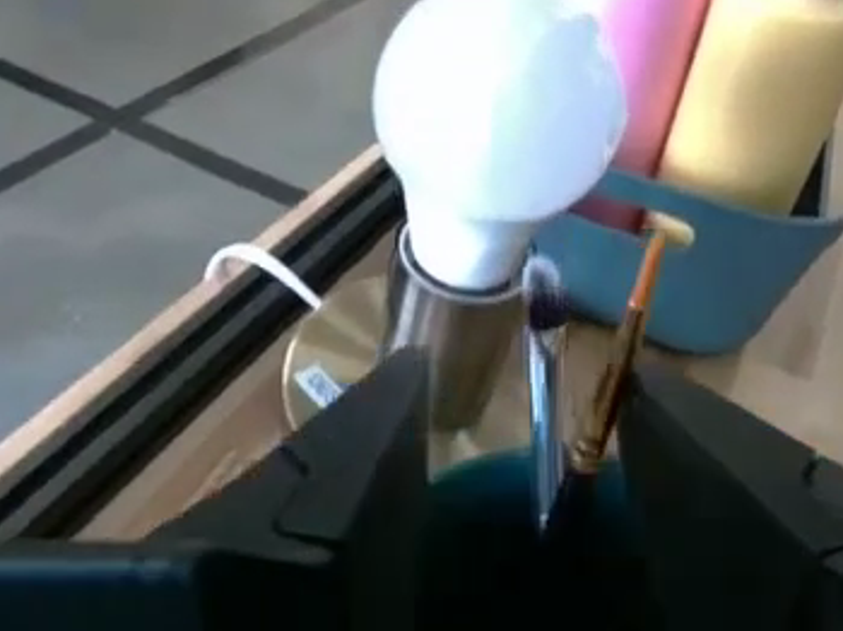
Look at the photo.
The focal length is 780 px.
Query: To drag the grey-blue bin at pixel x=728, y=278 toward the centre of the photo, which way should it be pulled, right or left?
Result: left
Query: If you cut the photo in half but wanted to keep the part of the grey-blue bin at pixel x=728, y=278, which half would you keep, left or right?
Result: right
